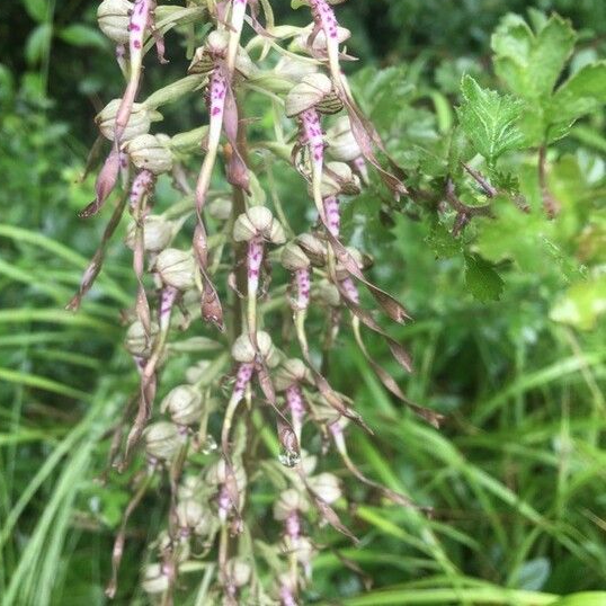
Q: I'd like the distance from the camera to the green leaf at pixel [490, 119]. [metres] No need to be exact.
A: Around 0.23 m.
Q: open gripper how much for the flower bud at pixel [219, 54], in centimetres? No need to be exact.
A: 1 cm
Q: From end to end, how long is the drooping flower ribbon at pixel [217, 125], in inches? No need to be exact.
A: I'd put the drooping flower ribbon at pixel [217, 125] at 2 in.
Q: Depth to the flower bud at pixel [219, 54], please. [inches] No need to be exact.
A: Roughly 9 in from the viewpoint.
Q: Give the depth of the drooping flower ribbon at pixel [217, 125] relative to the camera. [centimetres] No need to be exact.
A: Estimated at 23 cm.
